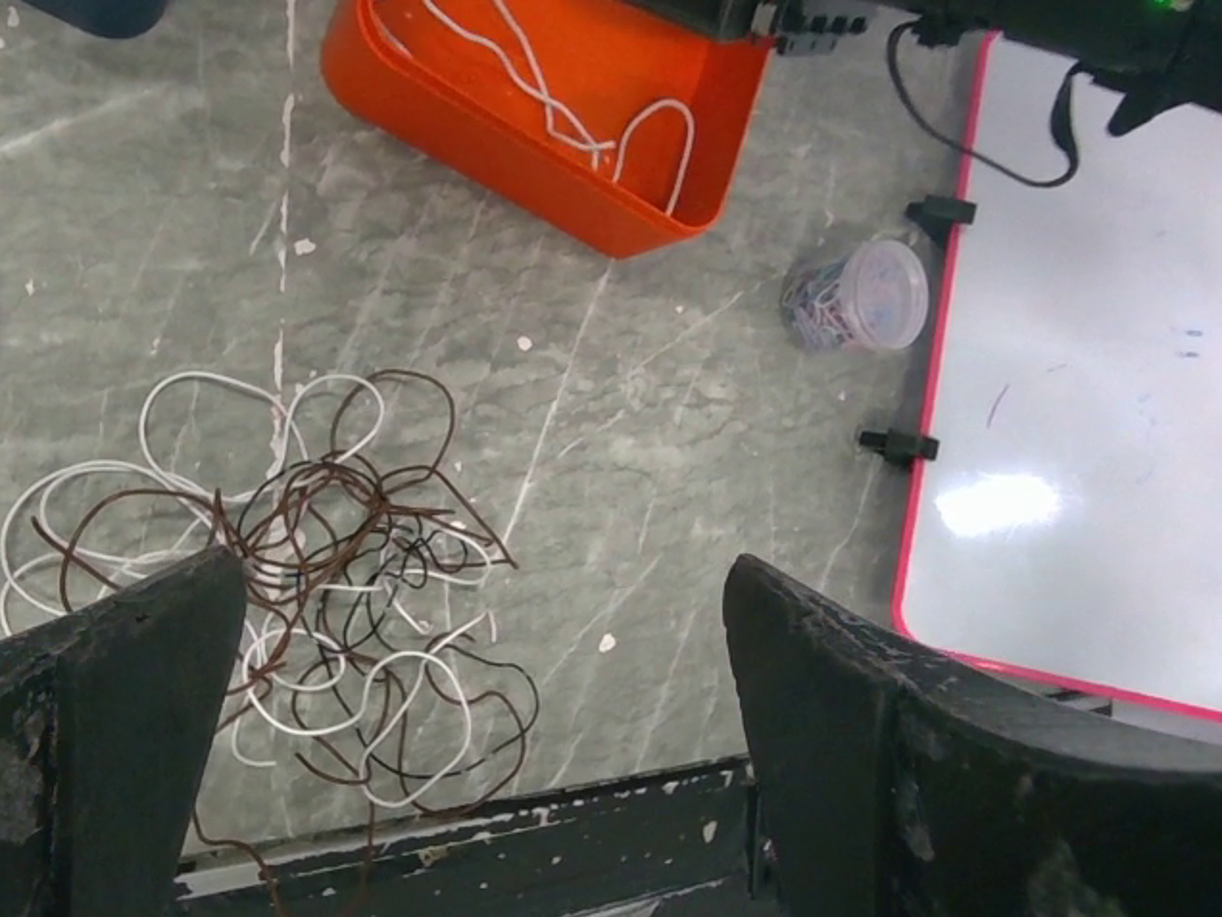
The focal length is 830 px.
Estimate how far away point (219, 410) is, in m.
0.339
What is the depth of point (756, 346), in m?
0.475
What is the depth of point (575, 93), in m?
0.411
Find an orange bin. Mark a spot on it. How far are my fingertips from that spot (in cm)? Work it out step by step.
Where the fingertips would meet: at (480, 564), depth ≈ 14.9 cm
Orange bin: at (412, 77), depth ≈ 32.0 cm
Forward = object depth − fingertip depth = 32.0 − 14.9 = 17.1 cm
Right of the fingertips ≈ -3.4 cm
Down from the fingertips ≈ -16.8 cm
Straight-line distance = √(forward² + right² + down²) = √(17.1² + (-3.4)² + (-16.8)²) = 24.2 cm
